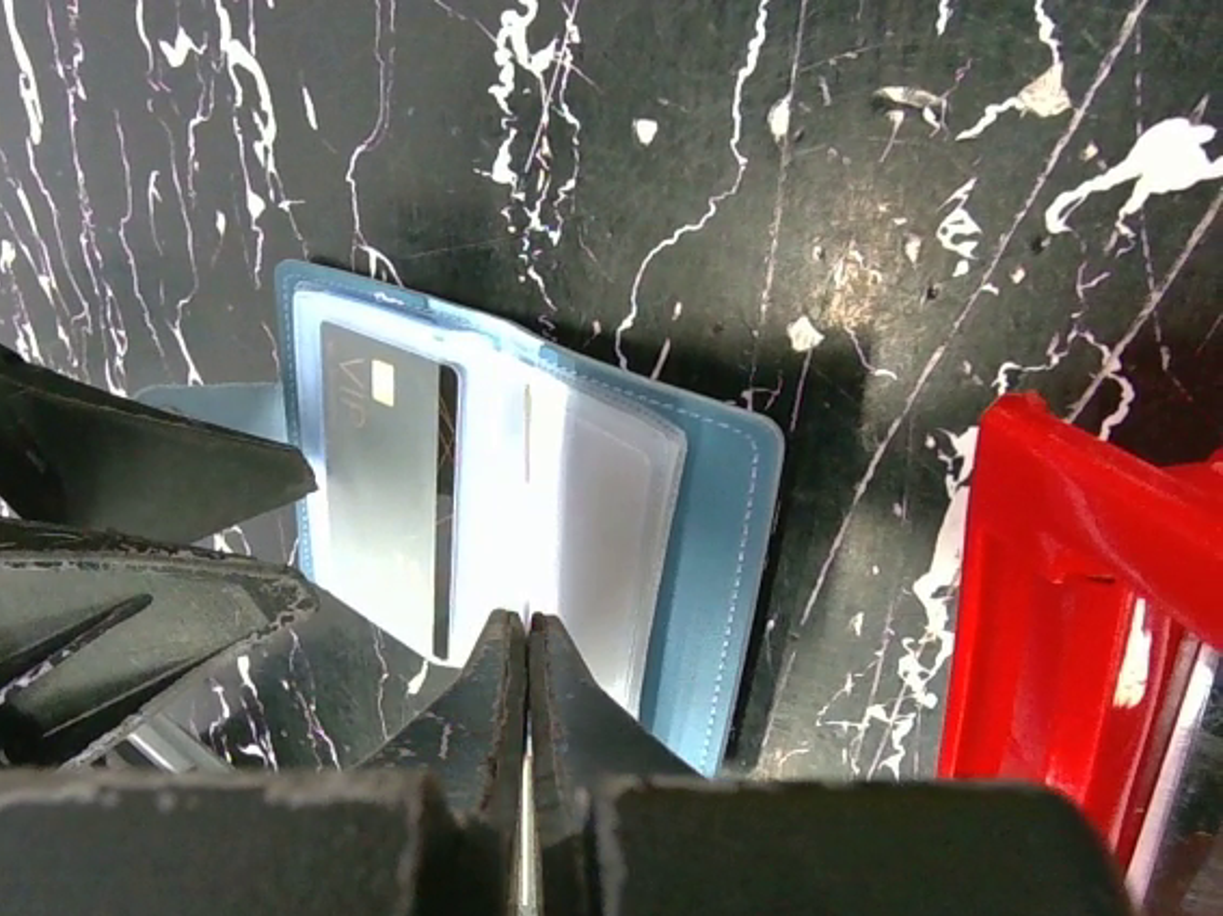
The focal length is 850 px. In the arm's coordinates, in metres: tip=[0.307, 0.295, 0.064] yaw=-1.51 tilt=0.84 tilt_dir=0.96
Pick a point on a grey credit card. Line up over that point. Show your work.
Grey credit card: pixel (390, 398)
Where the gripper would land: (644, 573)
Error right in the picture ≈ -0.082 m
Error up in the picture ≈ 0.023 m
Picture right, in the arm's axes = (cos(yaw), sin(yaw)) = (cos(-1.51), sin(-1.51)) = (0.061, -0.998)
Picture up, in the arm's axes = (-sin(yaw), cos(yaw)) = (0.998, 0.061)
Move = error right × picture right + error up × picture up = -0.082 × (0.061, -0.998) + 0.023 × (0.998, 0.061) = (0.018, 0.083) m
New position = tip + move = (0.307, 0.295) + (0.018, 0.083) = (0.325, 0.378) m
Length of the move = √(0.018² + 0.083²) = 0.085 m
Lined up already (within 0.02 m)? 0.085 ≥ 0.02, so no
